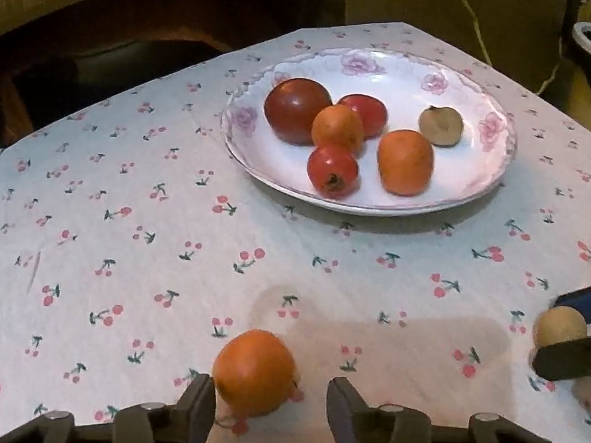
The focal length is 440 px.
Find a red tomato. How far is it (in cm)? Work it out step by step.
Location: (333, 168)
Endpoints: (307, 172), (358, 172)
Size in pixels = 358 - 307 = 51 px
Actual size ≈ 2.7 cm
Distance = focal length × actual size / size in pixels = 440 × 2.7 / 51 = 23.3 cm
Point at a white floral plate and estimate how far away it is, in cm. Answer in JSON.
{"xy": [408, 83], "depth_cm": 29.1}
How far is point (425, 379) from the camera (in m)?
0.178
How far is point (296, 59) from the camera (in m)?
0.295
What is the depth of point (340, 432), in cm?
11.8
